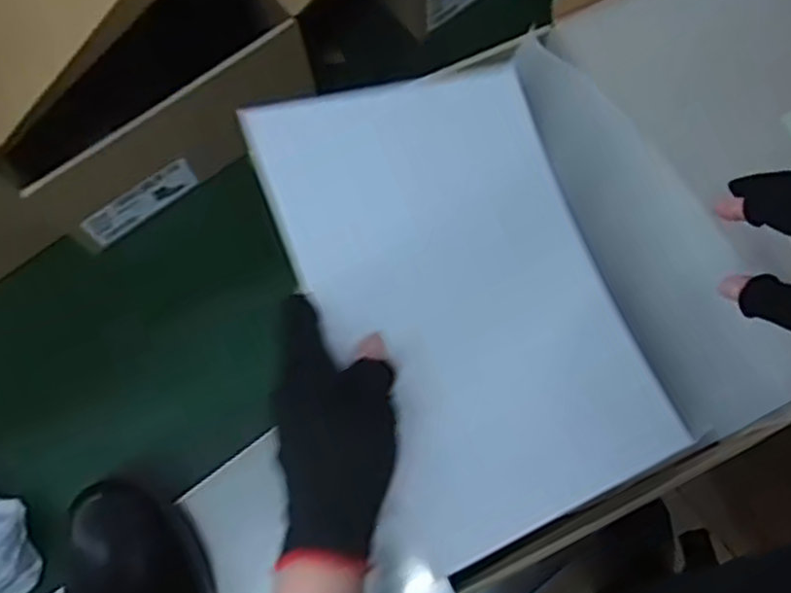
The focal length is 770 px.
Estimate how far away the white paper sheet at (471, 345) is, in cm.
53.0
